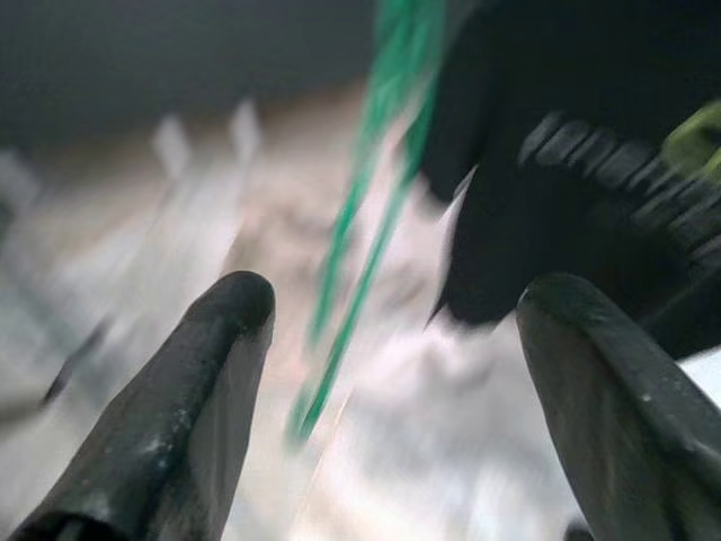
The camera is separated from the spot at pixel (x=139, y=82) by 85.9 centimetres.
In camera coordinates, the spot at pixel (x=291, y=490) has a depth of 82.1 centimetres.
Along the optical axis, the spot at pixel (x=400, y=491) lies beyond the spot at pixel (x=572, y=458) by 73.6 centimetres.
